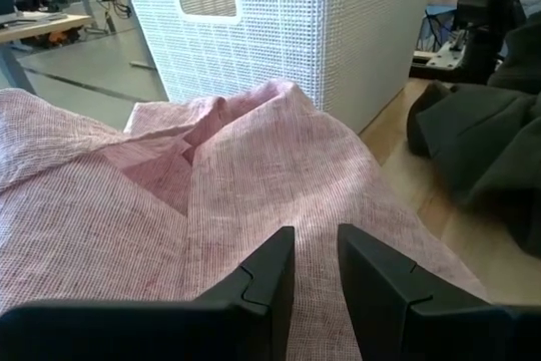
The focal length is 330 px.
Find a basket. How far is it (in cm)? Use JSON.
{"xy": [227, 44], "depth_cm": 35.3}
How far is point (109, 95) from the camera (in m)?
2.942
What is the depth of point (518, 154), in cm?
28.1
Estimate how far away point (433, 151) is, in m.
0.347
